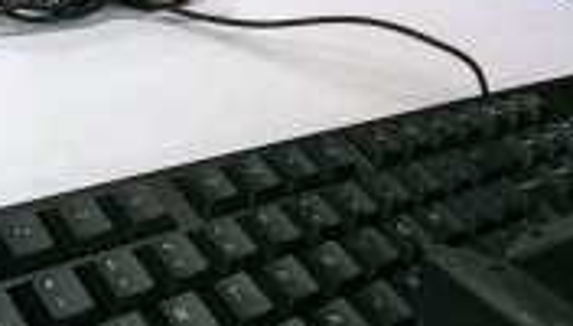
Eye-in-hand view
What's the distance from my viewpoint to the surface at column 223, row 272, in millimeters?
I'd say 203 mm.

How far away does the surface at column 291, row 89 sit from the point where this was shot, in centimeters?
Roughly 34.2 cm from the viewpoint.

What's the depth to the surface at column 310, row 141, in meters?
Maybe 0.274 m.

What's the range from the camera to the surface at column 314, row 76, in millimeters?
Around 361 mm.

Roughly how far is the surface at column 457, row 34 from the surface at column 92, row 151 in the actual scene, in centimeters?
Roughly 28.3 cm.

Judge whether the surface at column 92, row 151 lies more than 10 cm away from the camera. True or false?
True.

